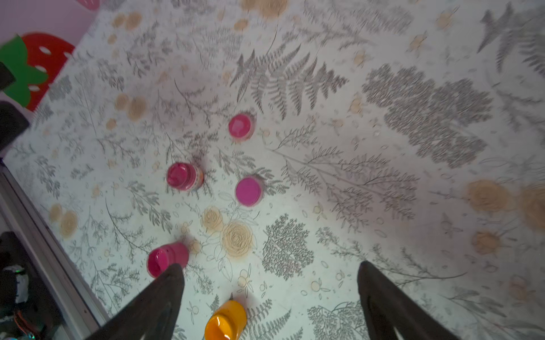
In reality, the lid near (241, 122) is 30 mm wide.
The breadth of the pink cap near (248, 191) is about 32 mm.
Between the lid near (241, 122) and the paint jar near (226, 325), the greater distance from the camera belongs to the lid.
The distance between the lens and the pink cap near (248, 191) is 223 mm.
